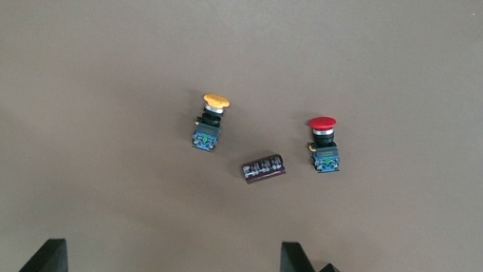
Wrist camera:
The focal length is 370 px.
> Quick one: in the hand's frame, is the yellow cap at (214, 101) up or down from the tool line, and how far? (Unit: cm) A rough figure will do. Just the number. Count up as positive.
+4
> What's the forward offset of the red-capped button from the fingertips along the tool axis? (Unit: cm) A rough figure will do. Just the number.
37
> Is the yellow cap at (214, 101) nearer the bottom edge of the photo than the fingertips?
no
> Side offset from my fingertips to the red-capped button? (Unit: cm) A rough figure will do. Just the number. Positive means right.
+19
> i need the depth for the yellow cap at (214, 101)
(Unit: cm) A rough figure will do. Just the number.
53
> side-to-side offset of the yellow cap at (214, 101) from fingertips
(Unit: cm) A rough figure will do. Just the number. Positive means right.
+3
